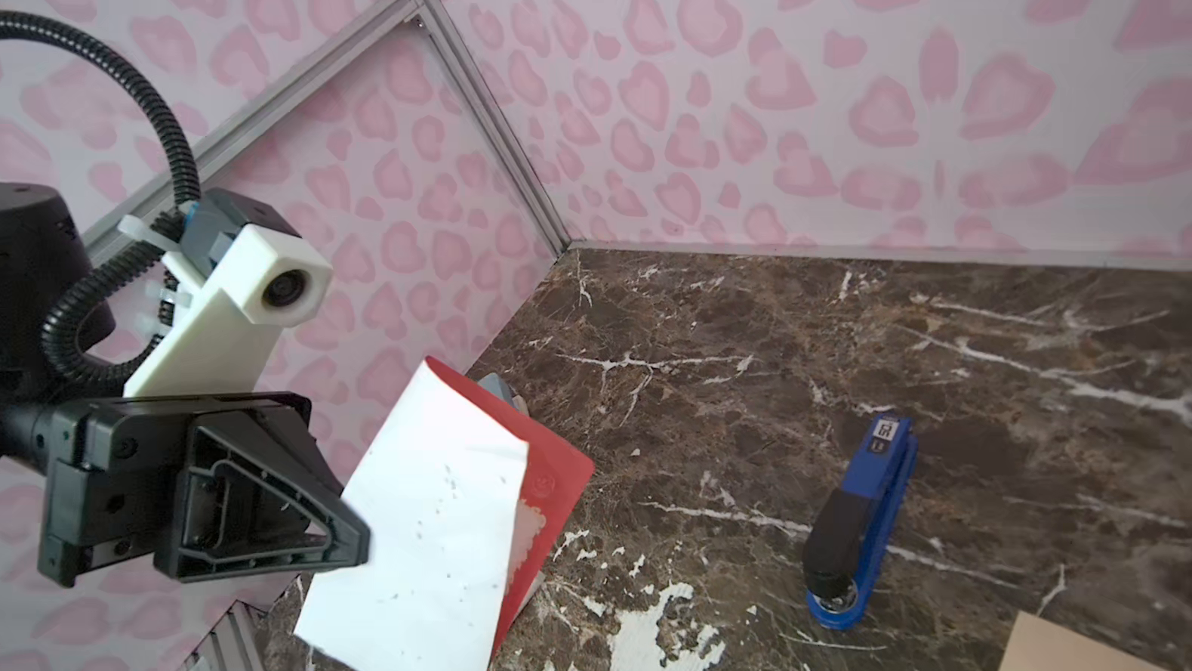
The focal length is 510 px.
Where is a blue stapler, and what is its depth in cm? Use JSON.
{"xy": [845, 545], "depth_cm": 31.9}
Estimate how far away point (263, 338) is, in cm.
22.6
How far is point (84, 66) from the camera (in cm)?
51.9
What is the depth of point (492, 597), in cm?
18.5
